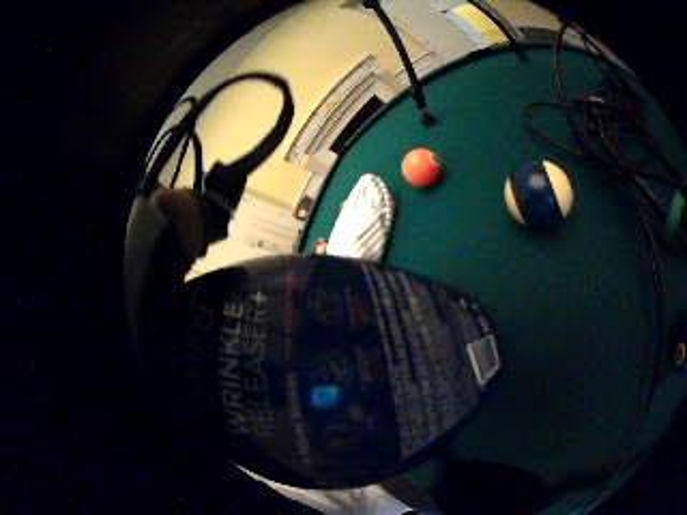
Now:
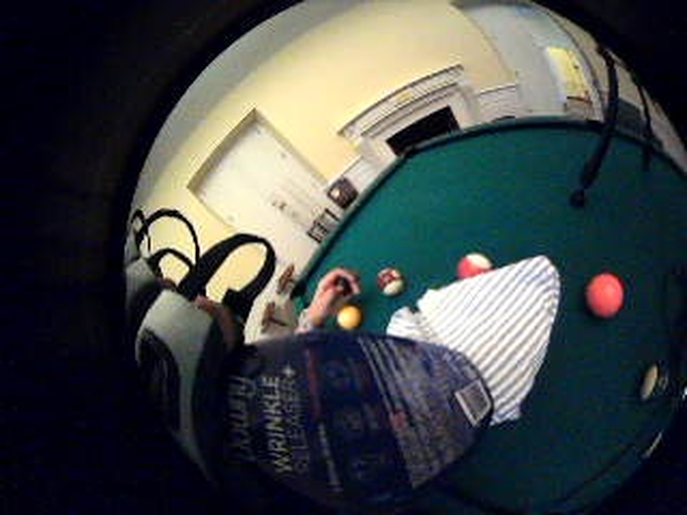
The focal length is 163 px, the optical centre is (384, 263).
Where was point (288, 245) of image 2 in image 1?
hidden
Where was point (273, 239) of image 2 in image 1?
hidden
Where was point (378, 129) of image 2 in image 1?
[318, 142]
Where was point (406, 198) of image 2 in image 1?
[337, 190]
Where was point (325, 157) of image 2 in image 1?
[283, 186]
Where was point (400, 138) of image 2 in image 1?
[339, 143]
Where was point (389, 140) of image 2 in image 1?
[332, 147]
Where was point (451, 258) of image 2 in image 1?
hidden
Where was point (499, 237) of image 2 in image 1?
hidden
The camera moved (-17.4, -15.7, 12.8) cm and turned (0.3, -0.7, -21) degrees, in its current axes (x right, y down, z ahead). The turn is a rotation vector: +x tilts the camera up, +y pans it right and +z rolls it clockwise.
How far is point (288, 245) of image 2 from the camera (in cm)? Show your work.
In image 1: hidden, so can't triangulate
Depth ≈ 233.9 cm
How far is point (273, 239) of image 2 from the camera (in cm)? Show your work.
In image 1: hidden, so can't triangulate
Depth ≈ 219.8 cm
